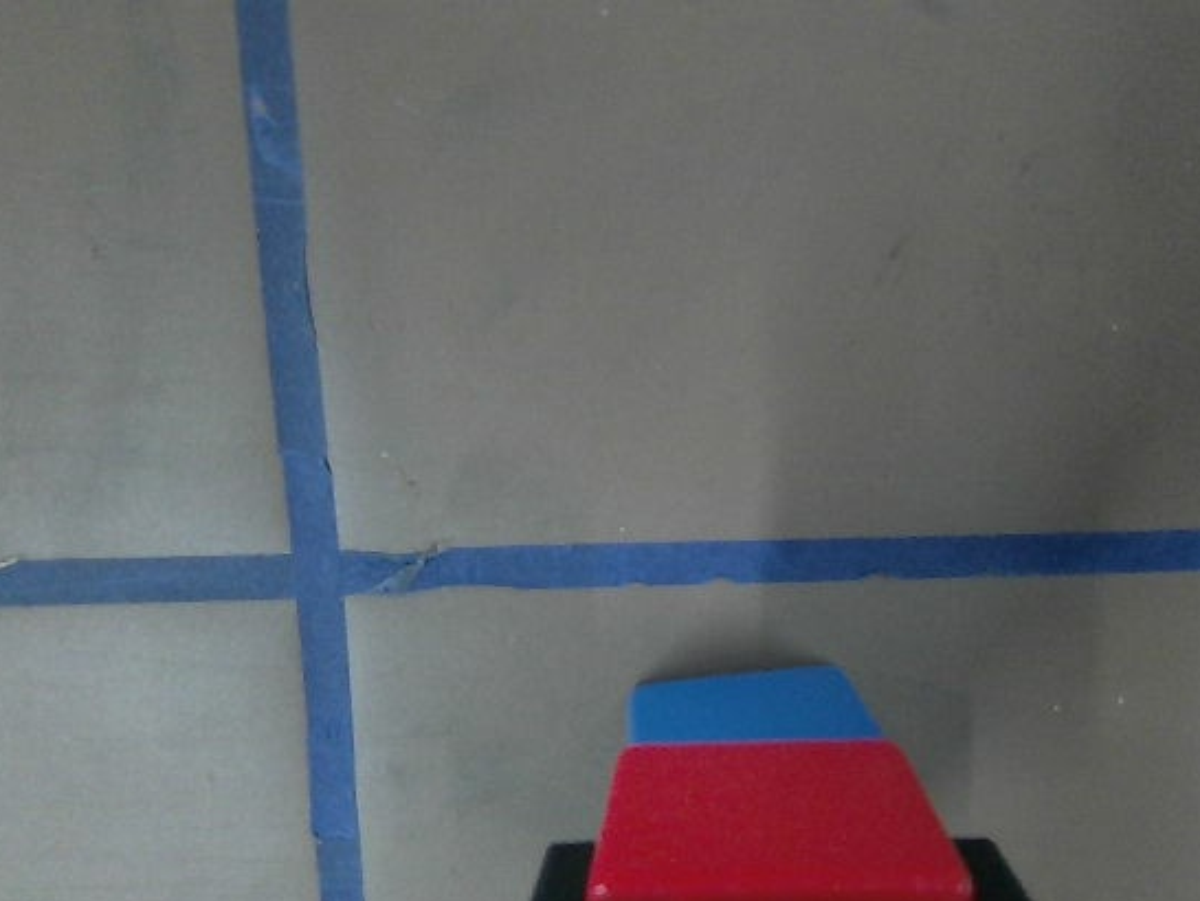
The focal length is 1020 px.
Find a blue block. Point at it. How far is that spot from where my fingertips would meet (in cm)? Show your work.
Where the fingertips would meet: pixel (767, 895), depth: about 16.0 cm
Blue block: pixel (803, 702), depth: about 21.4 cm
Forward = object depth - fingertip depth = 21.4 - 16.0 = 5.4 cm
Right of the fingertips: about 1.1 cm
Down from the fingertips: about -2.1 cm
Straight-line distance = sqrt(forward^2 + right^2 + down^2) = sqrt(5.4^2 + 1.1^2 + (-2.1)^2) = 5.9 cm
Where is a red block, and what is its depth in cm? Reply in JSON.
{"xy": [779, 899], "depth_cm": 12.9}
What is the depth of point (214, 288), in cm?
20.4
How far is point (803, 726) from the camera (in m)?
0.20
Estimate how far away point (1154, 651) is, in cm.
23.7
